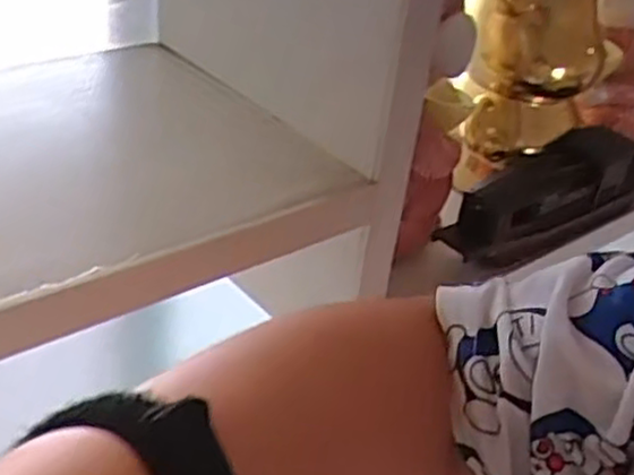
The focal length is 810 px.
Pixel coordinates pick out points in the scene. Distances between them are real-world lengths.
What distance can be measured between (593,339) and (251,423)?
4.56 inches

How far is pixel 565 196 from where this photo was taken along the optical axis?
53.2 cm

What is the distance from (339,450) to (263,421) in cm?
2.9

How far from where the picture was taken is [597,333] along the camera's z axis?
0.888 ft

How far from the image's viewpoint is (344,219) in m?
0.387

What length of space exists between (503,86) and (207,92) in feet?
0.691

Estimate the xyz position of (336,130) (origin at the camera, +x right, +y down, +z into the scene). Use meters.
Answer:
(0.015, -0.081, 0.612)

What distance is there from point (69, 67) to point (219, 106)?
0.309ft

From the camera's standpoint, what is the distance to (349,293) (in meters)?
0.410

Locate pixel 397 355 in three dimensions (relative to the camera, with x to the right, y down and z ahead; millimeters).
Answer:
(29, 42, 289)

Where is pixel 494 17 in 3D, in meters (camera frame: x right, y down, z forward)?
(0.117, -0.146, 0.538)

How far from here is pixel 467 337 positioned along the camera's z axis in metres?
0.288

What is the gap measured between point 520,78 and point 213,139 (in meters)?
0.224

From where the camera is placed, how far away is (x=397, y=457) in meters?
0.285

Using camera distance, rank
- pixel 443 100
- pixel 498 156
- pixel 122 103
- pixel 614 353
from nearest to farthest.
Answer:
pixel 614 353, pixel 122 103, pixel 443 100, pixel 498 156

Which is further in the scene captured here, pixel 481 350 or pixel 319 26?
pixel 319 26

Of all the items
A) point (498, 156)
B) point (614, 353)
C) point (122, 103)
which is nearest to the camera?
point (614, 353)

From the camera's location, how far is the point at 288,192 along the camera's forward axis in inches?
14.45

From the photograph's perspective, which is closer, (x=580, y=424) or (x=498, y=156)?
(x=580, y=424)

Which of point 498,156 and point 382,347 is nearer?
point 382,347

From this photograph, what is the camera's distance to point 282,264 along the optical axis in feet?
1.208

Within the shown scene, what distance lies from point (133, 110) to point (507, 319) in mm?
249

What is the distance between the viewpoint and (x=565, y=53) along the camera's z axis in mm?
535
